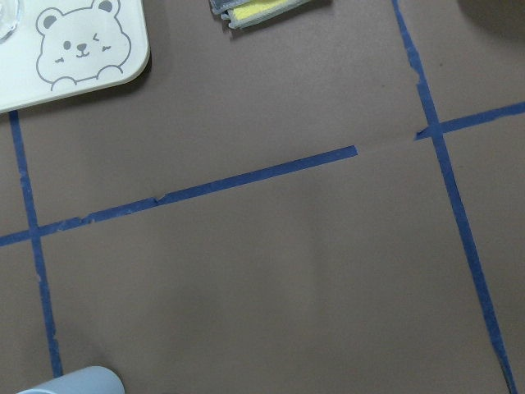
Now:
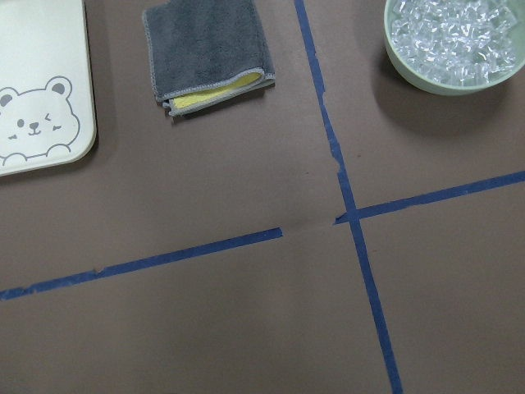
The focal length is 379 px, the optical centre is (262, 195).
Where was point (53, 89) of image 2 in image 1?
[100, 6]
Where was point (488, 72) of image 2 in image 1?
out of view
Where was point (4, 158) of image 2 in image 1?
[52, 83]
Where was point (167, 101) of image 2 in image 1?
[226, 12]
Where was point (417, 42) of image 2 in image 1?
out of view
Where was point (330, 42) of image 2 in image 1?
out of view
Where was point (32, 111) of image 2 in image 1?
[78, 31]
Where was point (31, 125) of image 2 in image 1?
[79, 47]
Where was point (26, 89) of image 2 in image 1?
[71, 8]
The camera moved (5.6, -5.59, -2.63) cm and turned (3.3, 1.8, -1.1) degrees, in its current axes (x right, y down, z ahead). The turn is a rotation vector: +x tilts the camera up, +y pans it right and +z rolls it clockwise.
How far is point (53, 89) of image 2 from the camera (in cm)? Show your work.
Same point in image 1: (100, 6)
Lens distortion: small
Without the rotation = (100, 6) rotated by (-3.3, -1.8, 1.1) degrees = (94, 27)
Shift in y = 27 - 89 = -62 px
Pixels from centre = 27 - 195 = -168 px
Depth = (focal length * move down - pixels from centre * move ahead) / shift = (379 * (-5.59) - (-168) * (-2.63)) / (-62) = (-2118.61 - 441.84) / (-62) = -2560.45 / (-62) = 41.3 cm
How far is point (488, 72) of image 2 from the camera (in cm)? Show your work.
Same point in image 1: out of view, so can't triangulate
Depth ~ 34.8 cm
